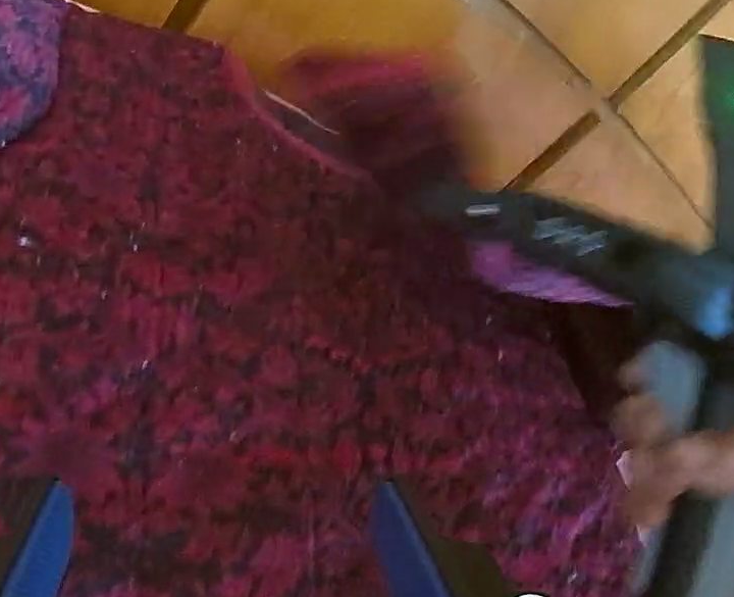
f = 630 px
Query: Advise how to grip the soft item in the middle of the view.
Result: Pinch an edge gently and avoid snagging it
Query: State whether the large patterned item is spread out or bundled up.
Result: Mostly spread out
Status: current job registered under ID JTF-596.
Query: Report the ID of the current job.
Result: JTF-596
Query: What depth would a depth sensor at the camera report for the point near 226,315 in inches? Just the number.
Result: 8.6
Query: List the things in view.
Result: A dark red patterned cloth, a tiled floor, a hand with a black device, a purplish piece of cloth at the top left and two blue gripper fingers.
